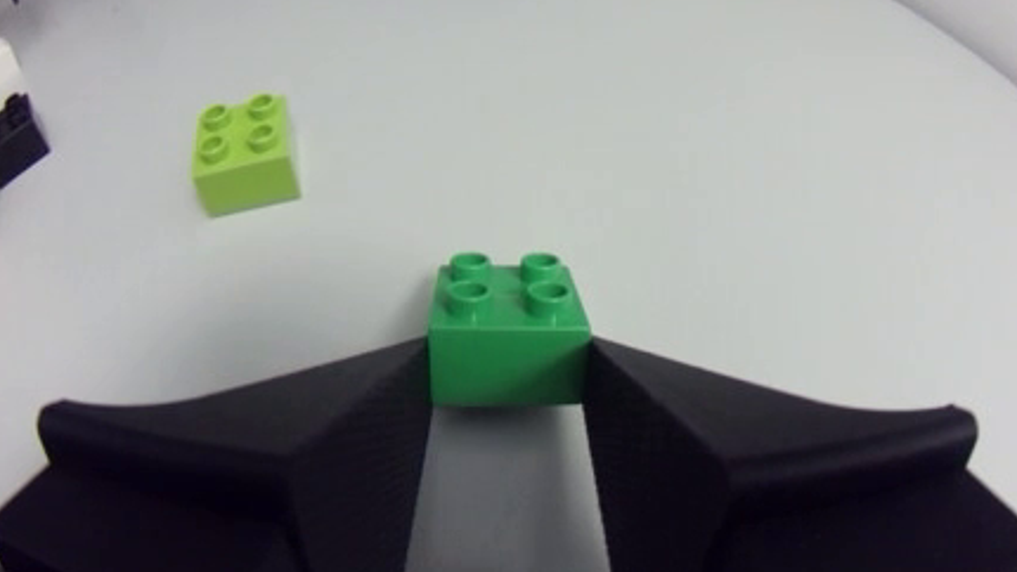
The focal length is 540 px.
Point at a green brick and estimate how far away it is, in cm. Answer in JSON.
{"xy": [512, 325], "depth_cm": 10.5}
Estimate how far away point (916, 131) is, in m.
0.224
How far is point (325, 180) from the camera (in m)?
0.166
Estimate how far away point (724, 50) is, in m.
0.247
